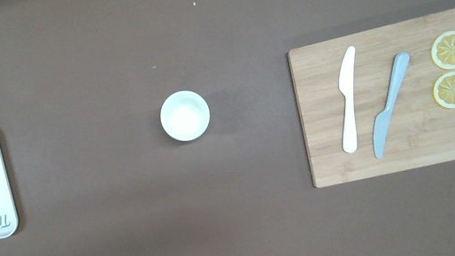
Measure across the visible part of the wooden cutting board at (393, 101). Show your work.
True size ≈ 23.8 cm
Endpoints: (378, 28), (407, 169)
Apparent size = √((407 - 378)² + (169 - 28)²) = 144 px
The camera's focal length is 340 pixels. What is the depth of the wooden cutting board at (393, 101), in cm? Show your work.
Distance = focal length × true size / apparent size = 340 × 23.8 / 144 = 56.2 cm
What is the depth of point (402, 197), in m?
0.588
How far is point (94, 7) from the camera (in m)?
0.605
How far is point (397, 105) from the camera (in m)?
0.564
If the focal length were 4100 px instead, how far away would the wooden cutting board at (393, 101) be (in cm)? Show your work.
Distance = focal length × true size / apparent size = 4100 × 23.8 / 144 = 677.6 cm
